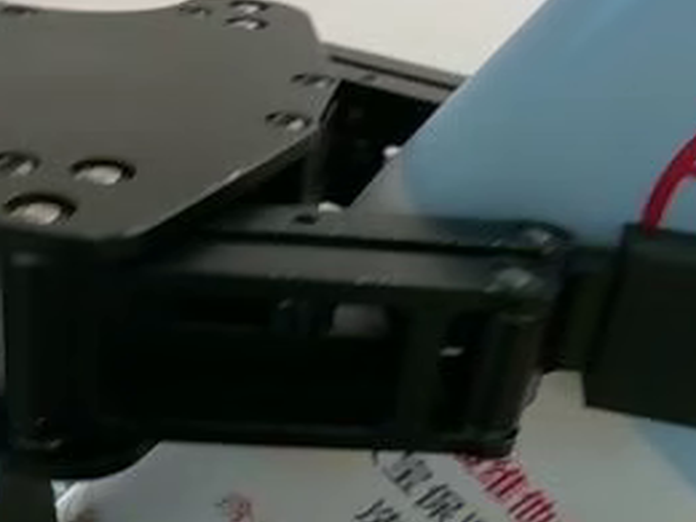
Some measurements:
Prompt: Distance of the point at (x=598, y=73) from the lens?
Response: around 11.1 centimeters

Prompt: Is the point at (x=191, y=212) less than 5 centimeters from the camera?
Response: no

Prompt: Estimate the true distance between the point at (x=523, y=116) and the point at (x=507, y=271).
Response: around 1.9 centimeters

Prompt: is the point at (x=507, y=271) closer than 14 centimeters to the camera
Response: yes

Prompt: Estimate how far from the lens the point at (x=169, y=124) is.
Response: around 12.0 centimeters

